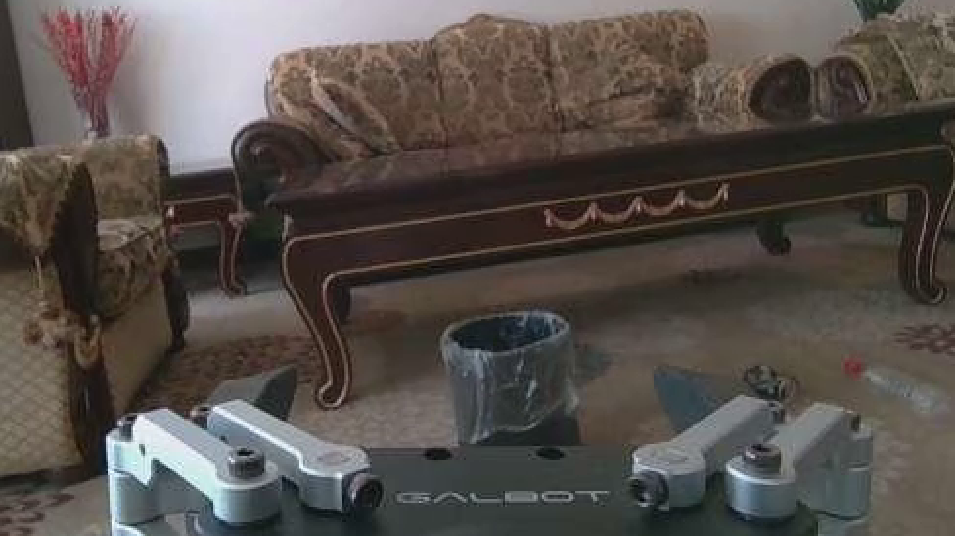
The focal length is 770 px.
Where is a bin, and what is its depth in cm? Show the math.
Position in the image: (507, 376)
Opposite edges: (449, 383), (574, 375)
Size in pixels = sqrt((574 - 449)^2 + (383 - 375)^2) = 125 px
Physical size ≈ 20.6 cm
Depth = focal length * physical size / size in pixels = 770 * 20.6 / 125 = 126.9 cm
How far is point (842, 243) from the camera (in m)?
2.633
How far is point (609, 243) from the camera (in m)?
2.875
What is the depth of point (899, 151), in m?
1.865
